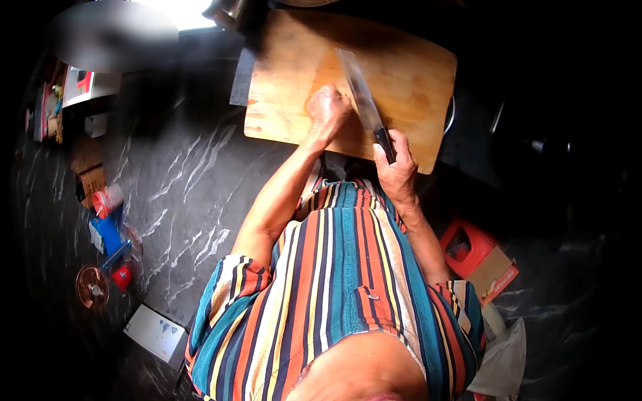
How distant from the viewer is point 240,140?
119.1 centimetres

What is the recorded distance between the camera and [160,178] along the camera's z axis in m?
1.380

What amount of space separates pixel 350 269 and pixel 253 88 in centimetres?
39.9

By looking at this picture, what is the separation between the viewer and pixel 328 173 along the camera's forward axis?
1.273 meters

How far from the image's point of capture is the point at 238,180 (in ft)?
4.340

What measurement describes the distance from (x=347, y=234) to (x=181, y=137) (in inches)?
59.42

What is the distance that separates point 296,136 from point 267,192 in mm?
168

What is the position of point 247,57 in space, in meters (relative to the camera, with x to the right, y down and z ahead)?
(-0.168, -0.326, 0.366)

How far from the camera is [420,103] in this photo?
1.224ft

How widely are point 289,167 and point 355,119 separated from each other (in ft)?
0.627

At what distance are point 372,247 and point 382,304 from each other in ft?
0.331

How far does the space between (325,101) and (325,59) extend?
129 mm

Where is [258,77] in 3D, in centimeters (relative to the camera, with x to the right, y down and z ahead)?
(-13.4, -26.4, 37.1)

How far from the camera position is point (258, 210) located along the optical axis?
1.010 ft

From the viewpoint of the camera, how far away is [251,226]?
29.8cm

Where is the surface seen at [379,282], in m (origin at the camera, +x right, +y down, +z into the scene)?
(0.070, 0.098, 0.227)

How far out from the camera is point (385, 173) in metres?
0.323

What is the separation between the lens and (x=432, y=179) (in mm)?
1282
